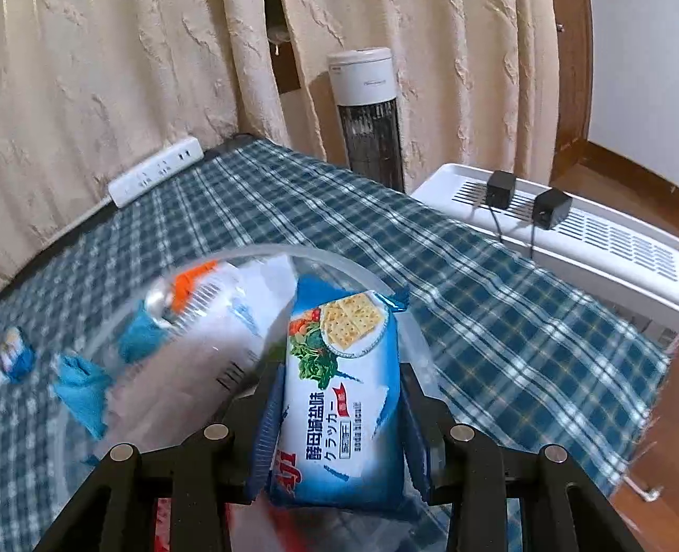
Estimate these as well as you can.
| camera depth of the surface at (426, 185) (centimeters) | 55.4 |
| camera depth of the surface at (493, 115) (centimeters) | 79.3 |
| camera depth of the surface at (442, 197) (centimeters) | 52.0 |
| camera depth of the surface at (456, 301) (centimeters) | 19.1 |
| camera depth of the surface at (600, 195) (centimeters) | 146.6 |
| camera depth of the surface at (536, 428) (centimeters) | 12.1 |
